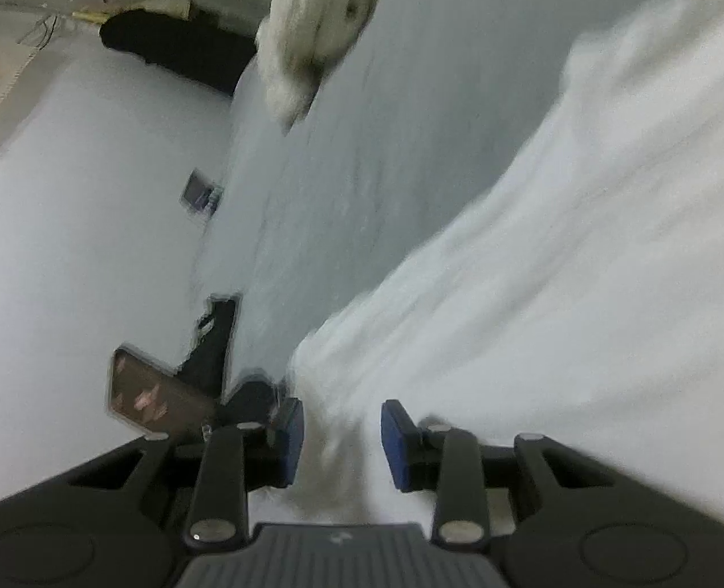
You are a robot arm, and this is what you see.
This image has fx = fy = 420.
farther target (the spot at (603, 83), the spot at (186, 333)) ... the spot at (186, 333)
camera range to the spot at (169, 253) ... 5.7ft
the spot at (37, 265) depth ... 4.6ft
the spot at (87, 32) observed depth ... 6.0ft
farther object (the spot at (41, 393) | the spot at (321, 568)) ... the spot at (41, 393)
